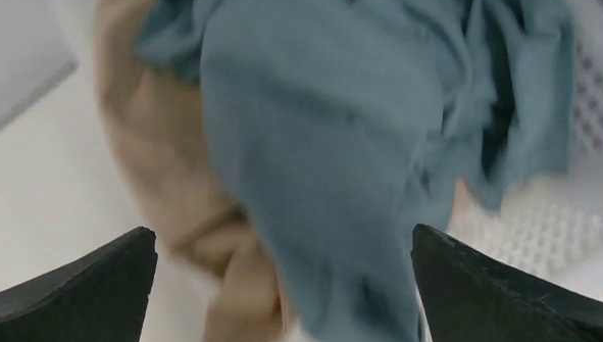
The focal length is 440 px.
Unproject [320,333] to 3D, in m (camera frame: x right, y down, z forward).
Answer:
(0.010, 0.082, 0.220)

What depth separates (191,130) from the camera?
0.252 meters

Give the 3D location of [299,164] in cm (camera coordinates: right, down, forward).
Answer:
(-0.1, -0.3, 22.2)

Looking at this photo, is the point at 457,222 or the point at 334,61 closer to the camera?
the point at 334,61

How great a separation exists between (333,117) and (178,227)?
0.100m

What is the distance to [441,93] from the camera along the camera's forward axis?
0.260 meters

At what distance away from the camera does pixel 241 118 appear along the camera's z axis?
0.735 feet

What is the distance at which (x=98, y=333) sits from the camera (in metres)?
0.100

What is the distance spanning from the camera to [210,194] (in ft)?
0.770

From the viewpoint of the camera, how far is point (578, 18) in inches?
9.48

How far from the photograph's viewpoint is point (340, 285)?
0.697ft

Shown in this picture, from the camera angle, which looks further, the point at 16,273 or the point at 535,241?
the point at 16,273

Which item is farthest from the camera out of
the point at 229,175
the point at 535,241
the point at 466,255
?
the point at 535,241

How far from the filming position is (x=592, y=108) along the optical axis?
0.852 feet

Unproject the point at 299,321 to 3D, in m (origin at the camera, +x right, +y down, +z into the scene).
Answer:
(-0.001, 0.079, 0.229)

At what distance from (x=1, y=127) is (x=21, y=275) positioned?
0.480 ft

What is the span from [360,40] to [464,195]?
130 millimetres

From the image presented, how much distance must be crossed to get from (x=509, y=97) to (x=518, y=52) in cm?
3.4

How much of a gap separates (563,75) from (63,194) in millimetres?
398

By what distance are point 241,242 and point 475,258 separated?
0.148m

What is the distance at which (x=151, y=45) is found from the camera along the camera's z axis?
0.882 feet

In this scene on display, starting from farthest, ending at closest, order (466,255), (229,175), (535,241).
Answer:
(535,241) > (229,175) > (466,255)

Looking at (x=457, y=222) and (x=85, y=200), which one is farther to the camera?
(x=85, y=200)
